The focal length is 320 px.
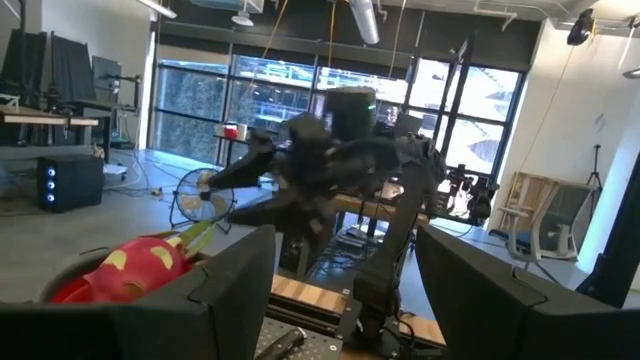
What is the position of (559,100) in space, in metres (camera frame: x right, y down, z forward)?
(2.769, -0.964, 3.735)

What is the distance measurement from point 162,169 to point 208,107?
115.3 centimetres

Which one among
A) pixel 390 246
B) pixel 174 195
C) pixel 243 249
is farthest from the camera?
pixel 174 195

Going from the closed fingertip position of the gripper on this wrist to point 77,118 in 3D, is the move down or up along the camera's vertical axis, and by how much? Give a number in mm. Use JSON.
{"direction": "up", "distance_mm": 638}

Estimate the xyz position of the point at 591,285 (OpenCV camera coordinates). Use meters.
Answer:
(0.444, 0.169, 0.528)

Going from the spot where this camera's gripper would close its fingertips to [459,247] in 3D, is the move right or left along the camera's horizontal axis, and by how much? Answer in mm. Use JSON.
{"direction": "right", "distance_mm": 27}

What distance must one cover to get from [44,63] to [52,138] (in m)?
0.699

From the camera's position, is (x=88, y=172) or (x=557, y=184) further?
(x=88, y=172)

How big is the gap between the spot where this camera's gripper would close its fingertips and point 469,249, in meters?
0.038

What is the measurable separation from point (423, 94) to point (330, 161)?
422.0 centimetres

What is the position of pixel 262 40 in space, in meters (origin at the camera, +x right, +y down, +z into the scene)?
(-0.851, -2.038, 4.608)

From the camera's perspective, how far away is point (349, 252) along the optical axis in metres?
2.765

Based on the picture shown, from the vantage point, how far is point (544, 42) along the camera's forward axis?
3.745 metres

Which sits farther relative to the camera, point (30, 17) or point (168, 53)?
point (168, 53)

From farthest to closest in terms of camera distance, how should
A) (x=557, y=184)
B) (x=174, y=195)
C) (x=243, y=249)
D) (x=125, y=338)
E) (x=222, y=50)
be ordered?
(x=222, y=50), (x=174, y=195), (x=557, y=184), (x=243, y=249), (x=125, y=338)

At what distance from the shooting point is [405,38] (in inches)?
163.76

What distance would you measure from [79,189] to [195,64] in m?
2.662

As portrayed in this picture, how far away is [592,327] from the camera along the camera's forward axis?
0.151 ft

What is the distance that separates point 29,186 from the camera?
3256 millimetres

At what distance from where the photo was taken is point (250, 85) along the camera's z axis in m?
4.746

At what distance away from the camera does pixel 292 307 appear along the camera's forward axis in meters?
0.722

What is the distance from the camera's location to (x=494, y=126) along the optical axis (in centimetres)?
418.1

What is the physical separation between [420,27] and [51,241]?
4.437 metres

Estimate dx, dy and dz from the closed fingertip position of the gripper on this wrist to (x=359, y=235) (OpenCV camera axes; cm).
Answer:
(33.3, 46.0, 286.5)

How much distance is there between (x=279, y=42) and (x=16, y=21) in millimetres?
2871

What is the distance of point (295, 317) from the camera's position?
68.8 centimetres

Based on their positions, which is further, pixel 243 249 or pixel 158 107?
pixel 158 107
